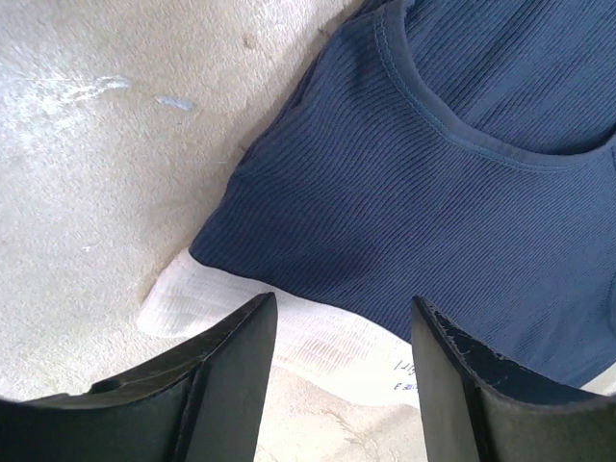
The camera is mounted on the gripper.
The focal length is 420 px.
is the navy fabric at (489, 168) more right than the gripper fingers Yes
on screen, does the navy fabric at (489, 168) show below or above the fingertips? Above
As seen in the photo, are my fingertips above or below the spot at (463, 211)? Below
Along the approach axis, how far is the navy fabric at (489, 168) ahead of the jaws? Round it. 5cm
